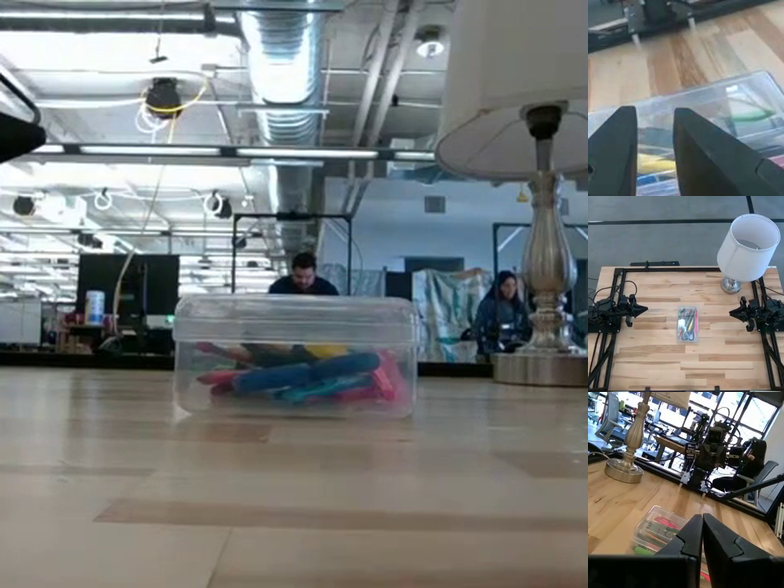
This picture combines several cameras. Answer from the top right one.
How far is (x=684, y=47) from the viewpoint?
0.66 m

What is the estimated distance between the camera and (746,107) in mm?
388

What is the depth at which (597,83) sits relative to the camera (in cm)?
61.6

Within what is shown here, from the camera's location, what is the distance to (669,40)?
0.71m

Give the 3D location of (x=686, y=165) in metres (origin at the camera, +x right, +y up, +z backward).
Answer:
(-0.001, -0.016, -0.096)

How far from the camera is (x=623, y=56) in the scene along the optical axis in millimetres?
691

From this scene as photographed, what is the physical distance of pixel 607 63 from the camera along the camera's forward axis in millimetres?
679

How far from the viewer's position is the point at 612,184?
6.6 centimetres

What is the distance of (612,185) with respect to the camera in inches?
2.58

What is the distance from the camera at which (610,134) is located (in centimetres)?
8.6
